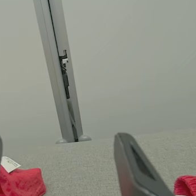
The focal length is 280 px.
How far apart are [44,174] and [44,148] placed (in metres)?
0.094

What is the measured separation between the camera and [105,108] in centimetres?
79.1

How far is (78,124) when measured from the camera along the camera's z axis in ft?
2.640

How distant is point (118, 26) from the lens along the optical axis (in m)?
0.723

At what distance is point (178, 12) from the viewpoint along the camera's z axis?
716 millimetres

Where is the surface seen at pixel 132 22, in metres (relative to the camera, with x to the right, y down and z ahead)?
(0.083, -0.190, 0.721)

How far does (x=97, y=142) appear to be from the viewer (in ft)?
1.637

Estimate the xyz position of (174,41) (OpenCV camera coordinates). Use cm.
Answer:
(18.7, -14.2, 73.9)

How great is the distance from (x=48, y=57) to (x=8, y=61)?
10.9cm

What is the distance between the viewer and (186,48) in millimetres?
746

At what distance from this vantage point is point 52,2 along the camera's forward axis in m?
0.696

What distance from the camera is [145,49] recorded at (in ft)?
2.439

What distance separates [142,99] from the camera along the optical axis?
2.579ft

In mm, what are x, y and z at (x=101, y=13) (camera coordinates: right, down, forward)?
(6, -212, 711)
